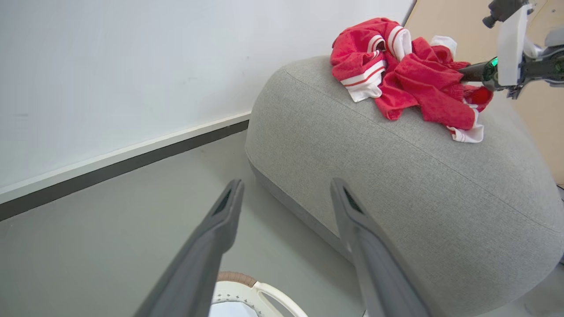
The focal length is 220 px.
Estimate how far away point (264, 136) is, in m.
0.441
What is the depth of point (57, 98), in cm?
34.2
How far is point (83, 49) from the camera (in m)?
0.332
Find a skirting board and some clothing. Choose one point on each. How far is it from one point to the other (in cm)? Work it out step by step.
Skirting board: at (142, 153), depth ≈ 51.6 cm
Clothing: at (420, 84), depth ≈ 31.8 cm
Difference across the image ≈ 55.8 cm
Depth difference = 51.6 - 31.8 = 19.8 cm
Total distance = √(difference across the image² + depth difference²) = √(55.8² + 19.8²) = 59.2 cm
